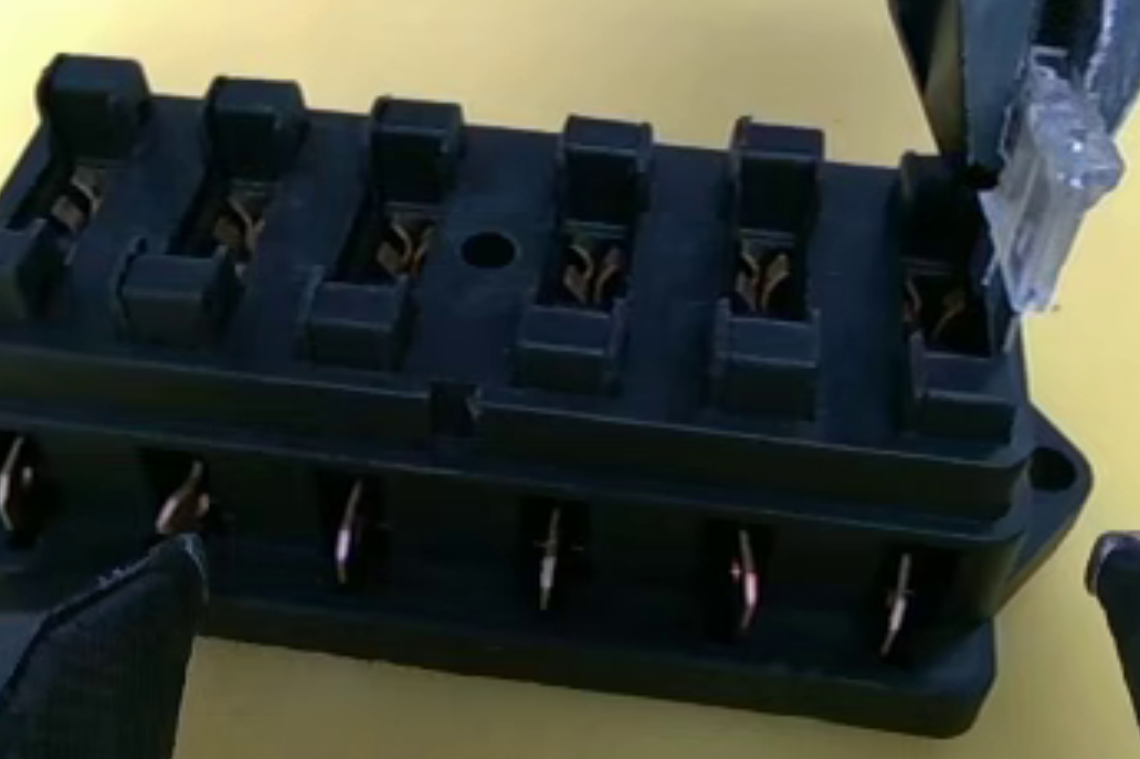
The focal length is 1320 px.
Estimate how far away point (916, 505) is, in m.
0.104
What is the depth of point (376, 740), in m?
0.116
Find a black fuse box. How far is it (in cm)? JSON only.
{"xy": [611, 409], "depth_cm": 10.3}
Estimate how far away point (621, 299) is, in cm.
10.6
